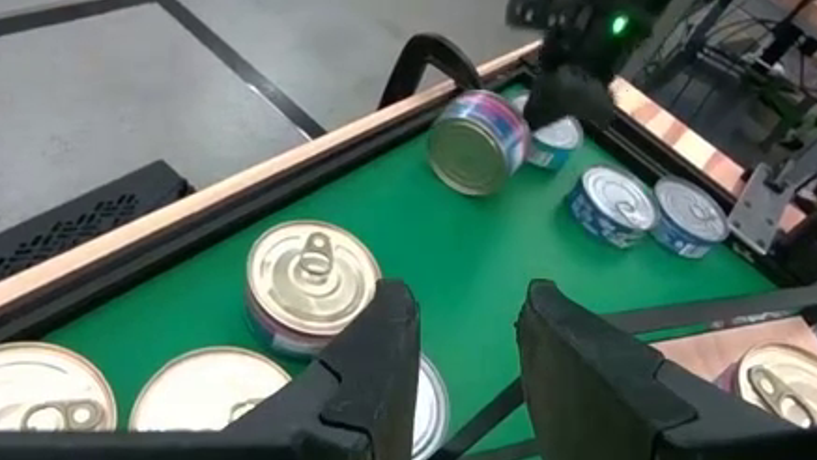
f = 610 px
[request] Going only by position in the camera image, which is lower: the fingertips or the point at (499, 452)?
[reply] In the camera image, the point at (499, 452) appears lower than the fingertips.
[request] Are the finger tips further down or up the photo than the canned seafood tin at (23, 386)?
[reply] The finger tips are further up in the photo.
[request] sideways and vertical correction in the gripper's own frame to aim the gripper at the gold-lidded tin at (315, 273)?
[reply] Go 0.072 m left and 0.118 m down.
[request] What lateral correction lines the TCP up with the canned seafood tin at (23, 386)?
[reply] Just about 0.193 m left.
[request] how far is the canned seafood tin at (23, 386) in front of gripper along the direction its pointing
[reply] About 0.140 m along the axis.
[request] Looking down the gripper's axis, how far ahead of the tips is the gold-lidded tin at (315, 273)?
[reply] About 0.257 m.
